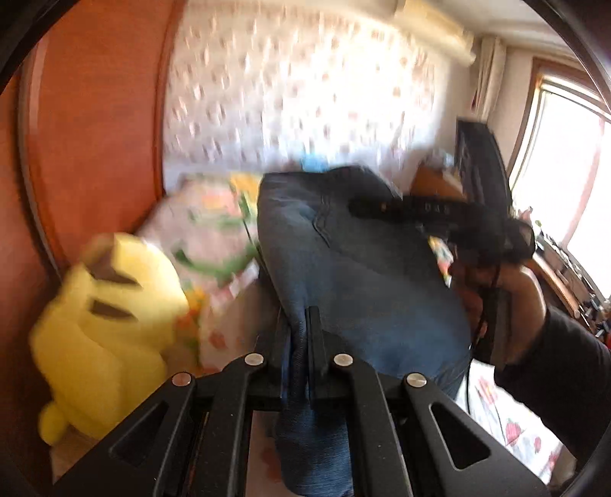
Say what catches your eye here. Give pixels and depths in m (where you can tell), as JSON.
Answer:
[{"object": "wooden headboard", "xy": [95, 133]}, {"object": "yellow plush toy", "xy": [103, 317], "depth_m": 0.258}, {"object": "patterned wall", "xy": [305, 95], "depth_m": 1.490}, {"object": "window", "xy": [564, 171]}]

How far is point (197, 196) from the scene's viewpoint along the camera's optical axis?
89.1cm

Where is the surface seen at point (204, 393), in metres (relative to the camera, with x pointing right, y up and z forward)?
(-0.033, -0.047, 0.067)

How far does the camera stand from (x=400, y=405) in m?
0.067

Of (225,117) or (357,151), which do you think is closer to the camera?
(225,117)

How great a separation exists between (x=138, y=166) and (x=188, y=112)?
1099mm

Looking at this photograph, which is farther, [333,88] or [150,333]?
[333,88]

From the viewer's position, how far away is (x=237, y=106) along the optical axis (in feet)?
4.785

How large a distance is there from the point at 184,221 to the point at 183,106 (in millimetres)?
1313

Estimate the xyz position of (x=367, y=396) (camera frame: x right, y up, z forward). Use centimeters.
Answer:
(2.1, -4.4, 6.3)

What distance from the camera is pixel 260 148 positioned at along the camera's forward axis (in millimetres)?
1707

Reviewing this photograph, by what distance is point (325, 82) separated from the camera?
1.433 m

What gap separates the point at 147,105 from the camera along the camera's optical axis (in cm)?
58.7

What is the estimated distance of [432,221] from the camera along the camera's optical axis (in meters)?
0.143

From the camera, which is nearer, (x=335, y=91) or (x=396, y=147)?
(x=335, y=91)

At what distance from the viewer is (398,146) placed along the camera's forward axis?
5.945 ft

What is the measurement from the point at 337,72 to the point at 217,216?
1511 mm

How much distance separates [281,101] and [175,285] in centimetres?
164.2
